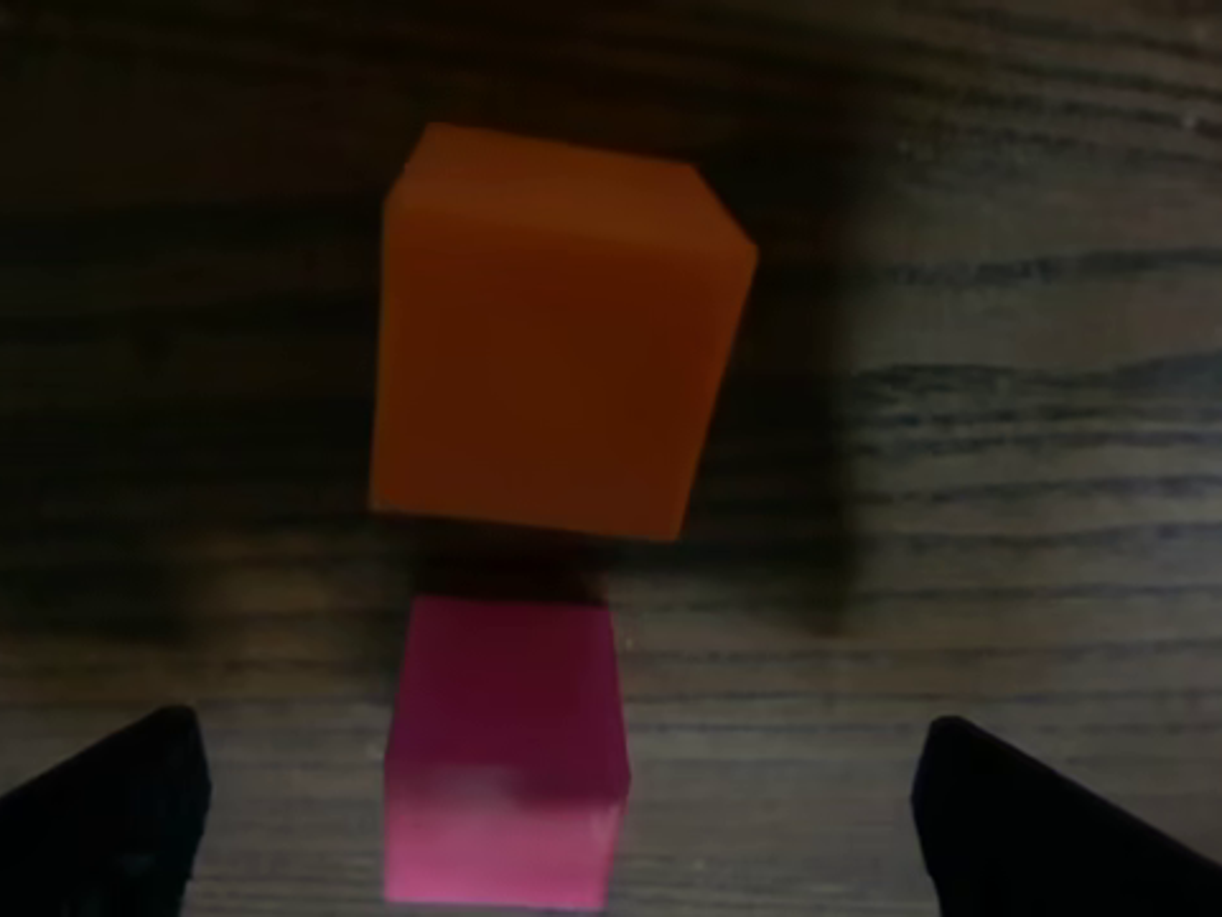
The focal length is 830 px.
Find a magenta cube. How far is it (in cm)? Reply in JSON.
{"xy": [507, 762], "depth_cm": 8.4}
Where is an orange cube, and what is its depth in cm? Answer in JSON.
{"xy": [571, 255], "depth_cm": 5.5}
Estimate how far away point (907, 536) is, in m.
0.103
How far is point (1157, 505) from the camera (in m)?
0.101
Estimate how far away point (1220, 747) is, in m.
0.126
